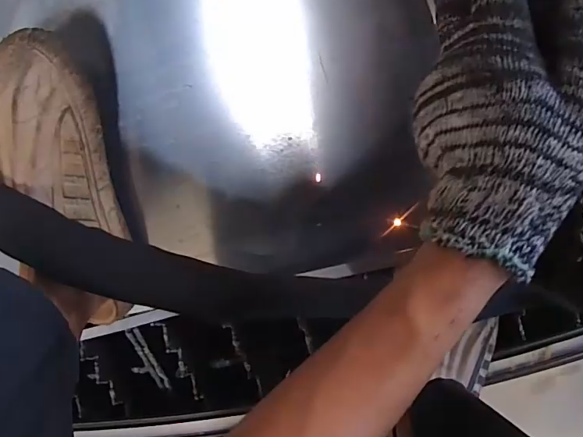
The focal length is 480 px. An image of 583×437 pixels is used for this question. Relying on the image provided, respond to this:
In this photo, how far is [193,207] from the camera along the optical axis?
1.429 ft

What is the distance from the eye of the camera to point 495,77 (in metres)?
0.192

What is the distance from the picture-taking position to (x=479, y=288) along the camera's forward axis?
0.206 m

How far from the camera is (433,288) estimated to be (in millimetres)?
207

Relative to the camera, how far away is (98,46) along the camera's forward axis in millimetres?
382

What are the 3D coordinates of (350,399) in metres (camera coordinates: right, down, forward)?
(0.024, 0.083, 0.209)

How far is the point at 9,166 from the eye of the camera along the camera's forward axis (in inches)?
12.39

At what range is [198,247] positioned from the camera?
0.448 meters

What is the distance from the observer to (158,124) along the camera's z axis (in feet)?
1.342

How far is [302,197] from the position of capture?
0.424 m

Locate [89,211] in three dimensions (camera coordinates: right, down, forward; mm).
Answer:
(-168, -5, 371)
